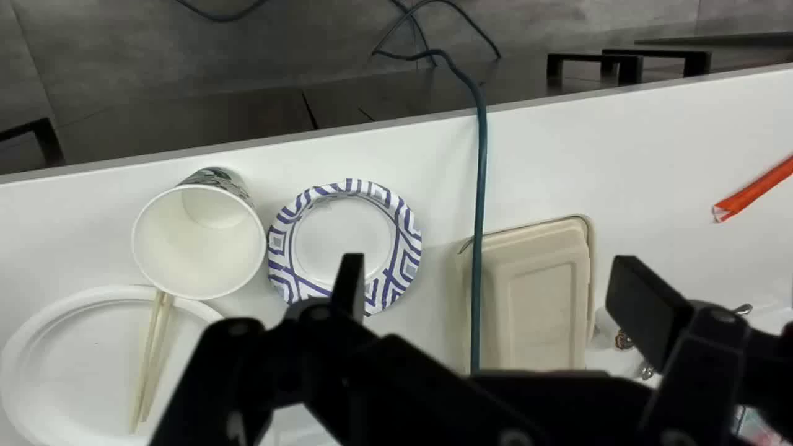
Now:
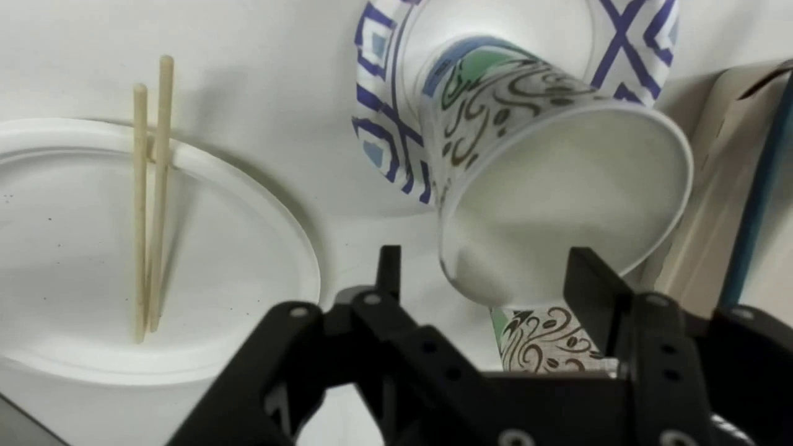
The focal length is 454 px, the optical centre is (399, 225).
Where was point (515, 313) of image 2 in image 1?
hidden
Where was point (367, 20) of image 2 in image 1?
[269, 233]
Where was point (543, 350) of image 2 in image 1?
hidden
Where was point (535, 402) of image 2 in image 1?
on the gripper
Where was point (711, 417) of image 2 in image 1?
on the gripper
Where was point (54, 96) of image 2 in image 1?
[116, 274]
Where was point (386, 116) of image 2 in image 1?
[284, 273]
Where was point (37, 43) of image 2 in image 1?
[115, 251]
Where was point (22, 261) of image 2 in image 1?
[72, 371]
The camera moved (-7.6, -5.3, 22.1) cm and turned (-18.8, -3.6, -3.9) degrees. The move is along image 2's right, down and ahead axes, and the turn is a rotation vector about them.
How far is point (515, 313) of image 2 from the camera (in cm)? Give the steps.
Same point in image 1: hidden, so can't triangulate
Depth ~ 29.6 cm
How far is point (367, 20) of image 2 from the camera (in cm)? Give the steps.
Same point in image 1: (269, 233)
Lens distortion: small
Without the rotation = (269, 233) rotated by (18.8, 3.6, 3.9) degrees = (299, 72)
Parallax in x = 299 - 367 = -68 px
Pixels from centre = 299 - 399 = -100 px
Depth = (focal length * move right - pixels from centre * move ahead) / parallax = (454 * (-7.6) - (-100) * 22.1) / (-68) = (-3450.4 - (-2210)) / (-68) = -1240.4 / (-68) = 18.2 cm
